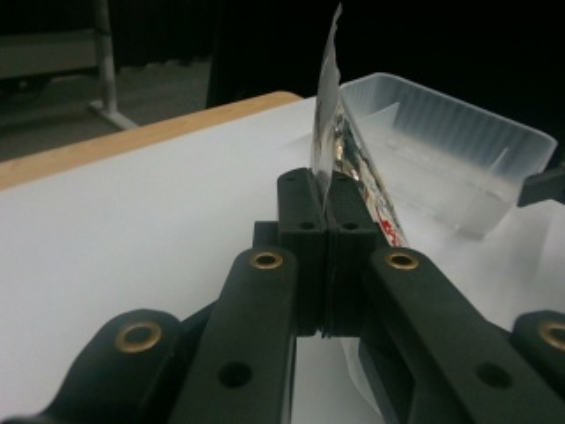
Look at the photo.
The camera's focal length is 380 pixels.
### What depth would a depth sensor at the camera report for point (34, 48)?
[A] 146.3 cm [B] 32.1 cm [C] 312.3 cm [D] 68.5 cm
[A] 146.3 cm

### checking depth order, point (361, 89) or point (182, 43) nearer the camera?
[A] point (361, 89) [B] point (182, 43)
[A] point (361, 89)

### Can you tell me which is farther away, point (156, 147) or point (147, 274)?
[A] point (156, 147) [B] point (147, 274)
[A] point (156, 147)

